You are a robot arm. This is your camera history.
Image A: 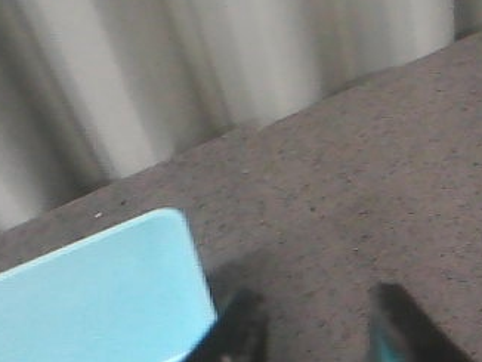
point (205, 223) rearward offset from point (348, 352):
102 mm
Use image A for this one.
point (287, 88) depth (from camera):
541 mm
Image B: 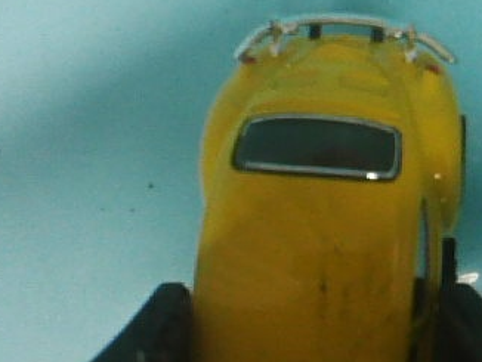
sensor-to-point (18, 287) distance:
180 mm
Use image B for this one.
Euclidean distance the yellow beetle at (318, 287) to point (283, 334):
8 mm
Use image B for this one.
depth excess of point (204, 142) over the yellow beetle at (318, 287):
30 mm
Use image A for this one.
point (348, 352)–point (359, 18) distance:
279 mm
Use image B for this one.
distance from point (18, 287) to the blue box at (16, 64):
53 mm
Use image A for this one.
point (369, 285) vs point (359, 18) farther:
Point (359, 18)
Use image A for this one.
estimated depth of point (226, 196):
522 mm
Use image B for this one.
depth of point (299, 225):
103 mm
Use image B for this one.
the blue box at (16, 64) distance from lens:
174 mm
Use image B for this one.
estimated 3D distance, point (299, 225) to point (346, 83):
28 mm
